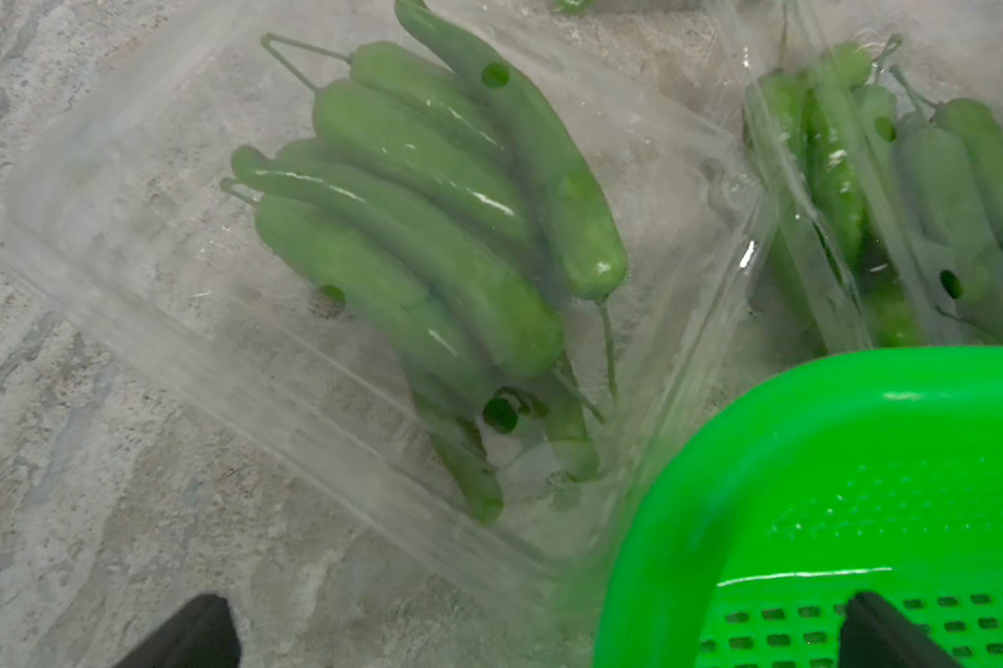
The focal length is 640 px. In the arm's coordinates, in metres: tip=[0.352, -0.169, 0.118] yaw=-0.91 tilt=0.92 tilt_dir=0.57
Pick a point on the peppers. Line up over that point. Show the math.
Peppers: pixel (431, 210)
Where the gripper would land: (498, 601)
Gap right in the picture ≈ -0.025 m
Gap up in the picture ≈ 0.095 m
Picture right, in the arm's axes = (cos(yaw), sin(yaw)) = (cos(-0.91), sin(-0.91)) = (0.614, -0.790)
Picture up, in the arm's axes = (-sin(yaw), cos(yaw)) = (0.790, 0.614)
Move = gap right × picture right + gap up × picture up = -0.025 × (0.614, -0.790) + 0.095 × (0.790, 0.614) = (0.060, 0.078) m
New position = tip + move = (0.352, -0.169) + (0.060, 0.078) = (0.412, -0.091) m
Length of the move = √(0.060² + 0.078²) = 0.098 m
Already lined up (within 0.02 m)? 0.098 ≥ 0.02, so no
